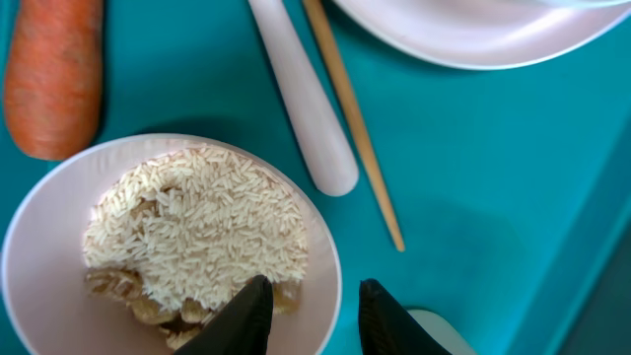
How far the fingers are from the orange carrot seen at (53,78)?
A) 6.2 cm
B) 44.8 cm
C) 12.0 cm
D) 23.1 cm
C

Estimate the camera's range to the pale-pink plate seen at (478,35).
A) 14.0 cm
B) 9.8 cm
A

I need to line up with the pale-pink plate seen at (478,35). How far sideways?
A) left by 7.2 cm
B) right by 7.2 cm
B

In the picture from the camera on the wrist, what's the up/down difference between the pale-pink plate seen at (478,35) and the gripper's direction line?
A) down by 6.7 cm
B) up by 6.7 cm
B

